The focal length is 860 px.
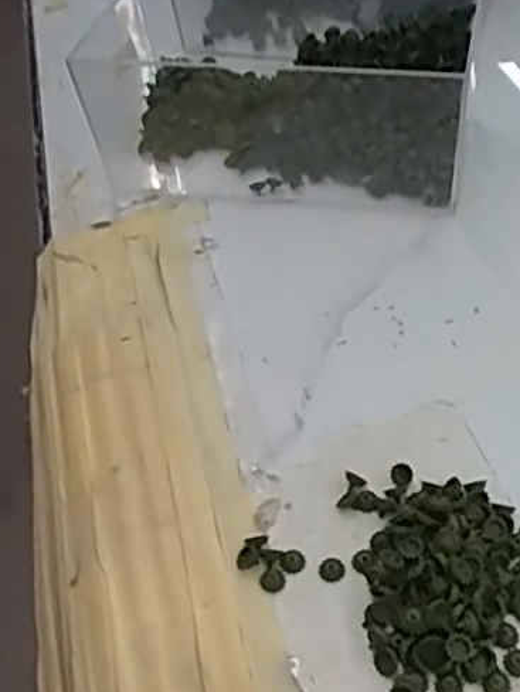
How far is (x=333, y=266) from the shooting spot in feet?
1.256

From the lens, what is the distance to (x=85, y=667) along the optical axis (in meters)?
0.263

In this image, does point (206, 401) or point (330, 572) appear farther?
point (206, 401)

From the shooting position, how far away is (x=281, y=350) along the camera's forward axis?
35.0 centimetres

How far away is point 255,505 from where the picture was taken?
302 mm

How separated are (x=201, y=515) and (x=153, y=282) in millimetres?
127

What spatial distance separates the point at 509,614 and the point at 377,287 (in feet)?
0.512

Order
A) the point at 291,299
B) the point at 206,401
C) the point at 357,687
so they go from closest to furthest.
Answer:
the point at 357,687 < the point at 206,401 < the point at 291,299

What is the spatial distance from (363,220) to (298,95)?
0.248 ft

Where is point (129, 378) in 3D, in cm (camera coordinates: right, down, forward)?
(-5.1, 1.3, 34.3)

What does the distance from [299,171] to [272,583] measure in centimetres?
21.4

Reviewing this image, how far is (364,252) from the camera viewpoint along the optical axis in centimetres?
38.7

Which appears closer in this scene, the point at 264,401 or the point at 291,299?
the point at 264,401

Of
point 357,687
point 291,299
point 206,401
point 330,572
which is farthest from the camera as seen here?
point 291,299

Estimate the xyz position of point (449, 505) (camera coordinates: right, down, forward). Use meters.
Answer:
(0.063, 0.053, 0.282)

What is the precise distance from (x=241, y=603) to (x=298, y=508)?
1.60 inches

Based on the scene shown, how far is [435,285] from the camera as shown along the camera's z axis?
0.364 metres

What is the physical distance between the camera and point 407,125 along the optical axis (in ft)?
1.331

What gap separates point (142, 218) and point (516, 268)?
177 mm

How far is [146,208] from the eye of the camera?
16.73 inches

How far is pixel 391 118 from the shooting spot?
0.411 m

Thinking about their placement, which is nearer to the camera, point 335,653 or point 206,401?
point 335,653

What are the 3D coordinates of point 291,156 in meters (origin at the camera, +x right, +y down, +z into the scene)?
(0.015, -0.092, 0.421)
